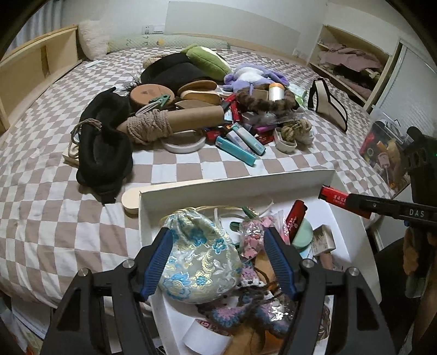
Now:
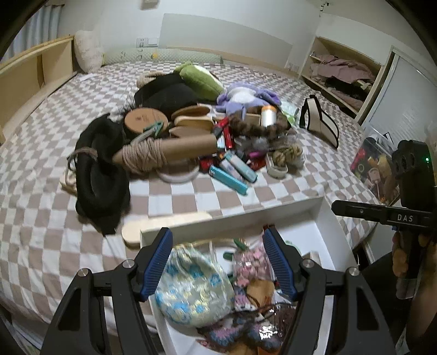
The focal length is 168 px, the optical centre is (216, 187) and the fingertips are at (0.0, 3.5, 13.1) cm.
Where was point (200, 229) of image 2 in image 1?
[204, 192]
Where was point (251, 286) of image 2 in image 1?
[260, 260]
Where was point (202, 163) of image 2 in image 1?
[209, 134]
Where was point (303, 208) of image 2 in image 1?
[314, 182]
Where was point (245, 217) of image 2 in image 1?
[253, 182]
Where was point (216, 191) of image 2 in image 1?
[223, 161]
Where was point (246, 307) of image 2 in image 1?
[254, 282]
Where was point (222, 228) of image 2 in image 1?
[228, 195]
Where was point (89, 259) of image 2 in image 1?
[86, 228]
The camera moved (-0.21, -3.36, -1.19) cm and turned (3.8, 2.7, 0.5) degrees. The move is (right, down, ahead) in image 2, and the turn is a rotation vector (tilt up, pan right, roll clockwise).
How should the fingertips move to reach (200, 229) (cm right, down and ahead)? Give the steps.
Same point in image 1: (204, 192)
Lens distortion: small
Corrected for the turn = (204, 192) rotated by (-3.8, -2.7, -0.5) degrees = (196, 203)
Parallax in y = 203 - 229 = -26 px
Pixels from centre = 203 - 187 = 16 px
Depth = (focal length × move down - pixels from centre × move ahead) / parallax = (168 × (-3.36) - 16 × (-1.19)) / (-26) = (-564.48 - (-19.04)) / (-26) = -545.44 / (-26) = 21.0 cm
Right of the camera ≈ -2.1 cm
Down from the camera ≈ 5.4 cm
From the fingertips = (right, down, depth) - fingertips = (-2.1, 5.4, 21.0) - (0.0, 3.5, 13.1) = (-2.1, 1.9, 7.9) cm
Between the fingers? no
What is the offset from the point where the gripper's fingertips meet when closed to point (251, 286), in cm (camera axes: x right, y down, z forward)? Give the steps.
Same point in image 1: (260, 260)
Lens distortion: too large to triangulate
Depth by eye ≈ 19.3 cm
Right of the camera ≈ 4.7 cm
Down from the camera ≈ 13.4 cm
From the fingertips = (right, down, depth) - fingertips = (4.7, 13.4, 19.3) - (0.0, 3.5, 13.1) = (4.7, 9.9, 6.2) cm
Between the fingers? no
